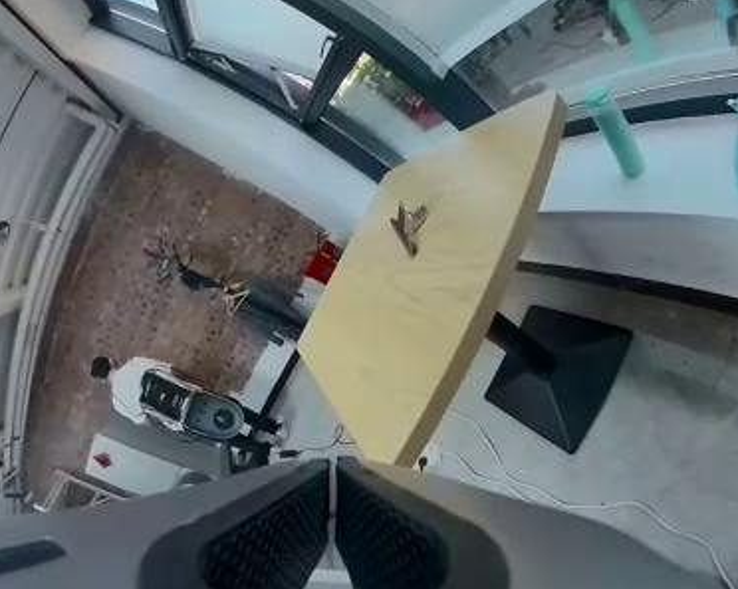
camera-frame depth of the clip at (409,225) ~57.8cm
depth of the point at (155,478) ~213.3cm
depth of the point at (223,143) ~175.5cm
